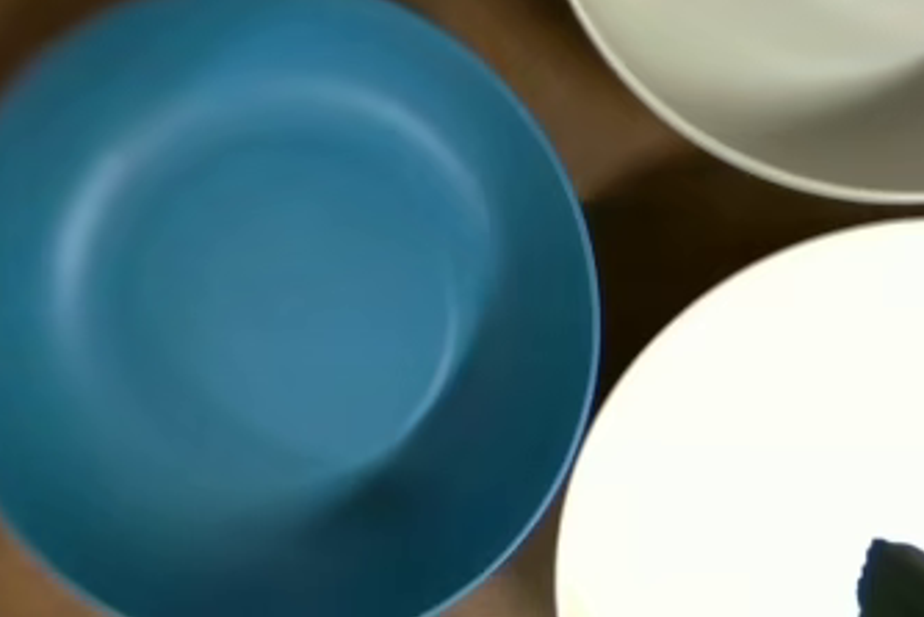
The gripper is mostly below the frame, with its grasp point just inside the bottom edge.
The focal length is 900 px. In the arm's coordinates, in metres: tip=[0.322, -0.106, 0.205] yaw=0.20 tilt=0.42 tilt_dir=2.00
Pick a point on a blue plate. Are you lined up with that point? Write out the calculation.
Blue plate: pixel (264, 302)
Where the gripper would land: (454, 364)
Gap right in the picture ≈ -0.065 m
Gap up in the picture ≈ 0.020 m
Picture right, in the arm's axes = (cos(yaw), sin(yaw)) = (cos(0.20), sin(0.20)) = (0.980, 0.199)
Picture up, in the arm's axes = (-sin(yaw), cos(yaw)) = (-0.199, 0.980)
Move = gap right × picture right + gap up × picture up = -0.065 × (0.980, 0.199) + 0.020 × (-0.199, 0.980) = (-0.068, 0.007) m
New position = tip + move = (0.322, -0.106) + (-0.068, 0.007) = (0.254, -0.099) m
Distance to move = √((-0.068)² + 0.007²) = 0.068 m
Lined up (within 0.02 m)? 0.068 ≥ 0.02, so no
